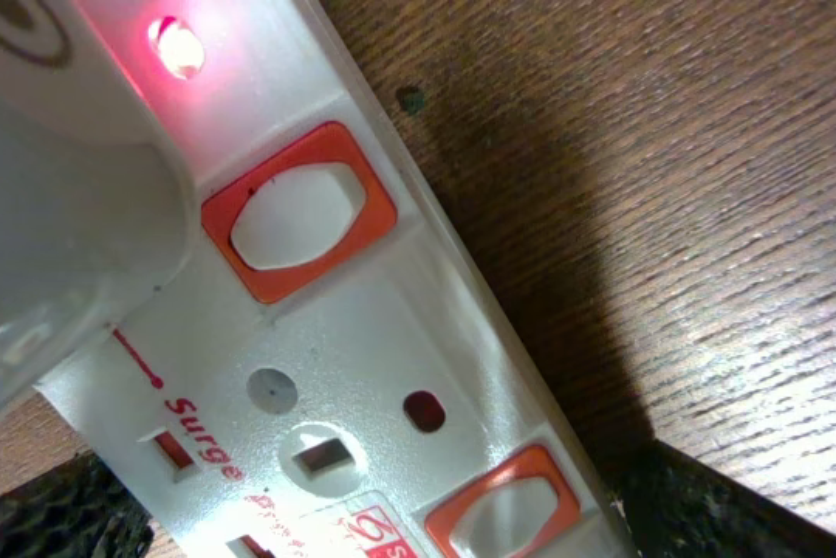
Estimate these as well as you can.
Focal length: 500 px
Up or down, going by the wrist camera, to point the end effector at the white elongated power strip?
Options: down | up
up
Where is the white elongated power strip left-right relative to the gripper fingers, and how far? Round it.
Left by 1 centimeter.
